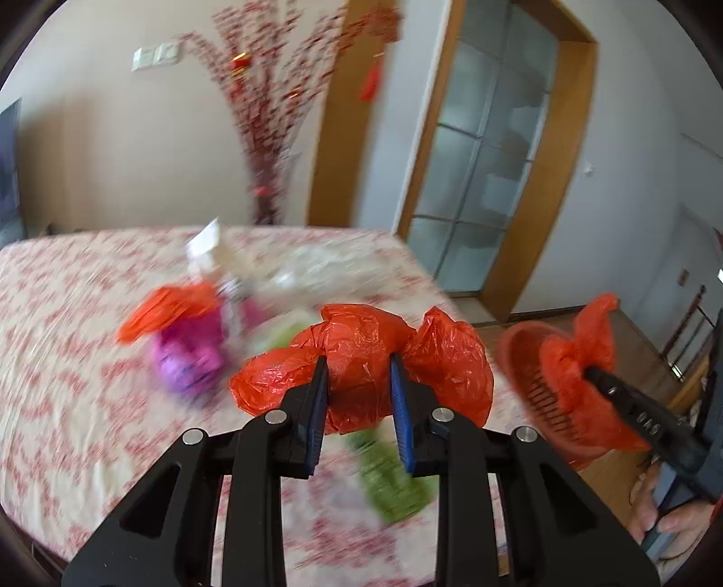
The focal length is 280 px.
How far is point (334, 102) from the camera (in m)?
0.73
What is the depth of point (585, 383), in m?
0.16
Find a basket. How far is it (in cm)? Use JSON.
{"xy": [518, 349], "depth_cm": 45.3}
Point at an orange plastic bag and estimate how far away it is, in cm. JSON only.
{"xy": [445, 357], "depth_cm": 12.0}
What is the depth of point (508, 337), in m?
0.40
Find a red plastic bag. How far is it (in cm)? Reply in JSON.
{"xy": [357, 337], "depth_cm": 11.9}
